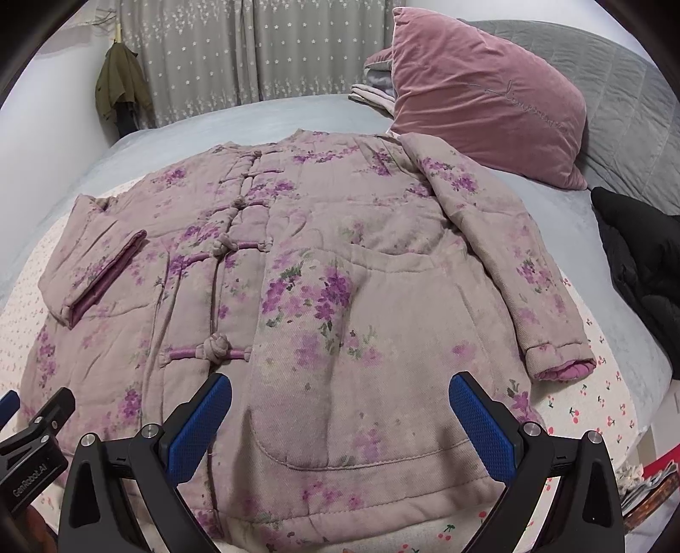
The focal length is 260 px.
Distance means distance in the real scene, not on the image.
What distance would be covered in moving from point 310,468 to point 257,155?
54.0 centimetres

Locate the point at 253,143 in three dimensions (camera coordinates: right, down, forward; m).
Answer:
(-0.217, -0.387, 0.565)

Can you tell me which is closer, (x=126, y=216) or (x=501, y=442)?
(x=501, y=442)

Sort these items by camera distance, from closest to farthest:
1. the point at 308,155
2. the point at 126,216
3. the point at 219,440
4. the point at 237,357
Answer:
the point at 219,440 → the point at 237,357 → the point at 126,216 → the point at 308,155

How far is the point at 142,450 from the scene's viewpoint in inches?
2.00

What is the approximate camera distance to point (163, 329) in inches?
7.80

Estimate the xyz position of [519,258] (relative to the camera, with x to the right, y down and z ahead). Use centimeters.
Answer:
(22.1, -4.5, 26.2)

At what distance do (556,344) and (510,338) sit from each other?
0.245 feet

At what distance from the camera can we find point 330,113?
0.800 meters

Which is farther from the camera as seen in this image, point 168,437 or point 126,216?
point 126,216

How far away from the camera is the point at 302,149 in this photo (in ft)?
1.552

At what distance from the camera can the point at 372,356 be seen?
0.615 feet

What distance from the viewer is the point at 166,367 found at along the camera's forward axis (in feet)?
0.576

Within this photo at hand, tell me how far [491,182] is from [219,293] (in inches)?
15.31

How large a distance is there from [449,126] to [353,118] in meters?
0.384

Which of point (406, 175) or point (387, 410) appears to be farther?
point (406, 175)

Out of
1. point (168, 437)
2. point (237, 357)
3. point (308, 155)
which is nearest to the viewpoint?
point (168, 437)

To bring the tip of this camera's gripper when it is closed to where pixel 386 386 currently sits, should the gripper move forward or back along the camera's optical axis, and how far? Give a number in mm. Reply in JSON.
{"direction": "forward", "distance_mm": 44}

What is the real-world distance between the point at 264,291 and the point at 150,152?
0.958m

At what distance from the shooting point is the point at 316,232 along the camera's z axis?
246 mm

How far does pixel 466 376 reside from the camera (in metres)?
0.099

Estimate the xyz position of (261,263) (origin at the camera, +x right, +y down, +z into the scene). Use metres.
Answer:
(-0.076, -0.031, 0.253)

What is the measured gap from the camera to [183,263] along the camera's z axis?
251mm

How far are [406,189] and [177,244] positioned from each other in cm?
32.0

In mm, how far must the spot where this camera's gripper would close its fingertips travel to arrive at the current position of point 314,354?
40

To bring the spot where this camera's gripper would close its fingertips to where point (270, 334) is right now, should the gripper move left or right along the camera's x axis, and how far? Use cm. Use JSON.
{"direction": "left", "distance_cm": 4.7}

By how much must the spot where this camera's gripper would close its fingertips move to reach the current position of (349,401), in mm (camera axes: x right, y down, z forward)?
(6, 35, 38)
